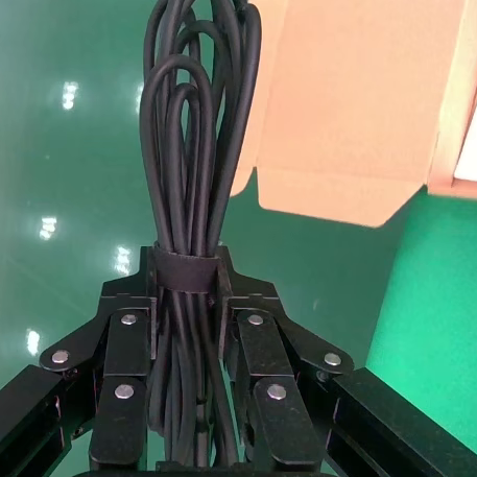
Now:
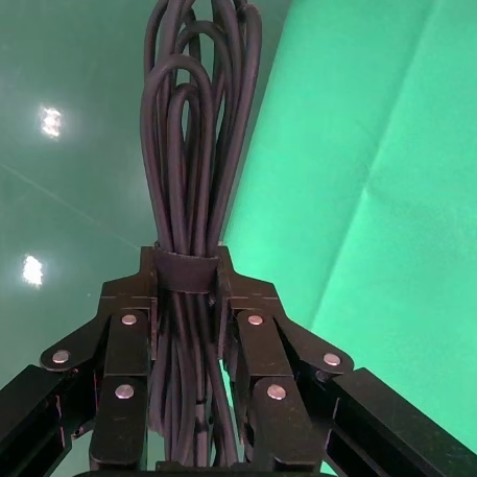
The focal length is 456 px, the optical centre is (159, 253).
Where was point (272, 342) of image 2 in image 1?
on the gripper
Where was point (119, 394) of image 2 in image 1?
on the gripper
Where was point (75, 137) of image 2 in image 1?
hidden
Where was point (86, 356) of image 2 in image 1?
on the gripper
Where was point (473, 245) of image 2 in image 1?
out of view
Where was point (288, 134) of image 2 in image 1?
[400, 361]
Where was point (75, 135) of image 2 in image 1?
hidden
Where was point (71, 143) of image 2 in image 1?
hidden
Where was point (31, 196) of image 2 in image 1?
hidden
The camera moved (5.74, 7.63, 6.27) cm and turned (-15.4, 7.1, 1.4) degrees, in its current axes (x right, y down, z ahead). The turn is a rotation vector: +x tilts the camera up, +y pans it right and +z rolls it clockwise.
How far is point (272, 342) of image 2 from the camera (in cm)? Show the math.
Same point in image 1: it moves with the camera, so can't triangulate
Depth by eye ≈ 11.2 cm
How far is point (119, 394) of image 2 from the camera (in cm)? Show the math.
Same point in image 1: it moves with the camera, so can't triangulate
Depth by eye ≈ 9.5 cm
